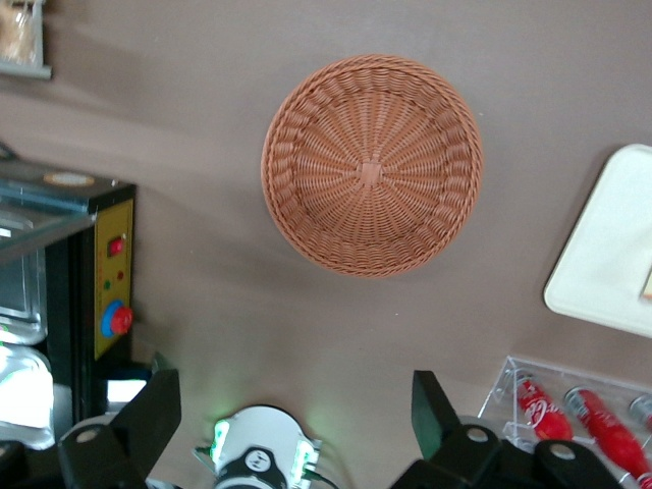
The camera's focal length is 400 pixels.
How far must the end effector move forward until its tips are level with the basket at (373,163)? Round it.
43cm.
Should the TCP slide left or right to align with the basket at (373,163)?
Right.
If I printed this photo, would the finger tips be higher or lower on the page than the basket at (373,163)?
Lower.
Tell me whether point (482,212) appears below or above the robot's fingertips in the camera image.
Above.
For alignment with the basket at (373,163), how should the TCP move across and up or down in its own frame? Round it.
8cm right / 11cm up.
